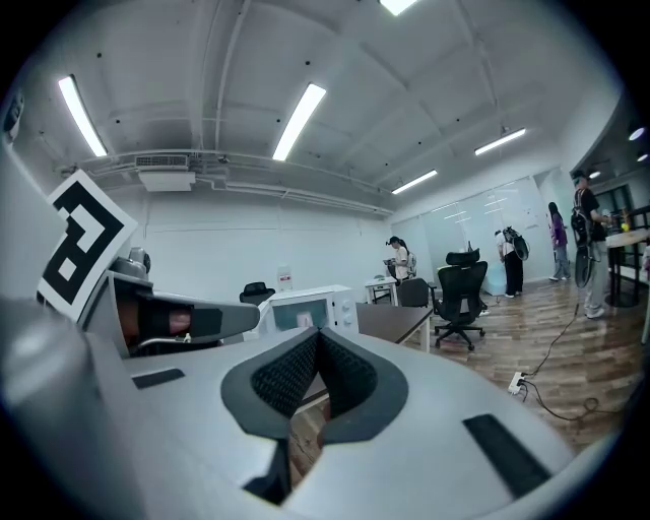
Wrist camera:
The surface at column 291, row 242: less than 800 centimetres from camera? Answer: yes
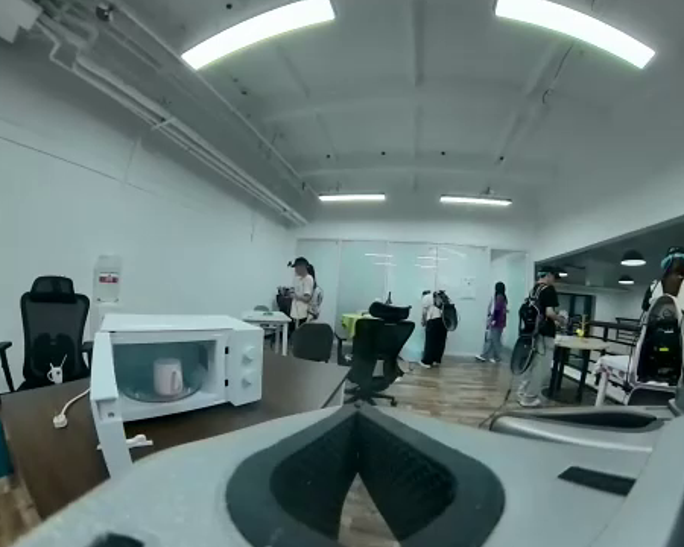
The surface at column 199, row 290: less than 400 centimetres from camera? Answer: yes
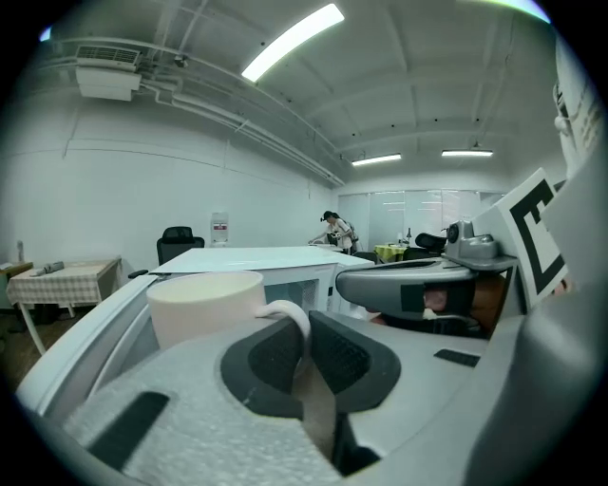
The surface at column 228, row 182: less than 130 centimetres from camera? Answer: no
